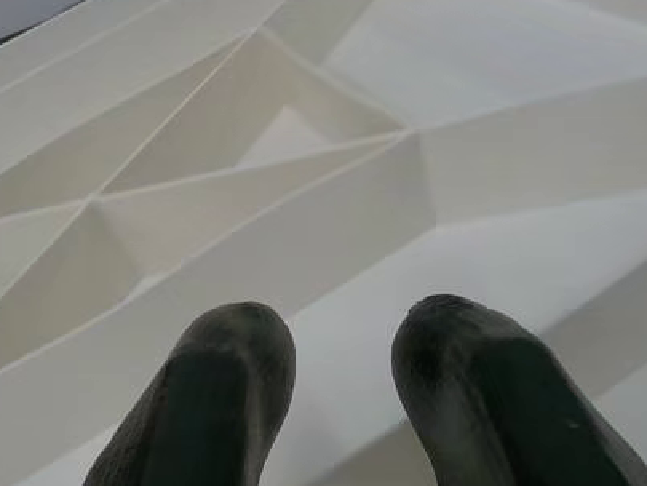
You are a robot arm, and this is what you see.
the spot at pixel <155, 152> z-depth (inches): 8.0
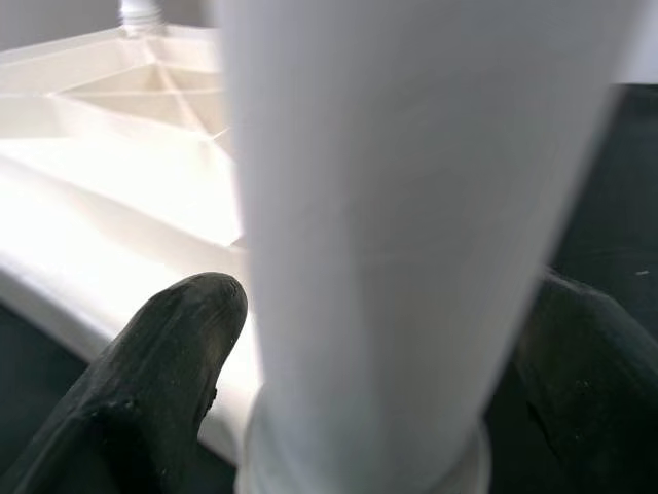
the spot at pixel <152, 298> z-depth (inches): 3.0
